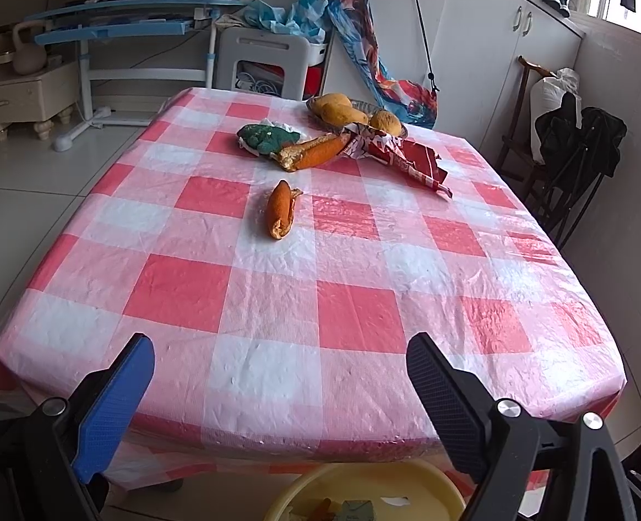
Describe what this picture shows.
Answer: Two gripper fingers face a table with a checked cover, where crumpled wrappers, orange peel-like pieces and yellowish round items lie, with a yellow bin below the near edge.
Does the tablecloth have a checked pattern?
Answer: Yes, it does.
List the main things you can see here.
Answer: Checked tablecloth, orange peel-like pieces, crumpled wrappers, yellowish round items, yellow bin, gripper fingers, cabinets, chair.
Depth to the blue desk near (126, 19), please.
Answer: 737 millimeters
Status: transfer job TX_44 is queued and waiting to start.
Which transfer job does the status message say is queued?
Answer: The queued transfer job is TX_44.
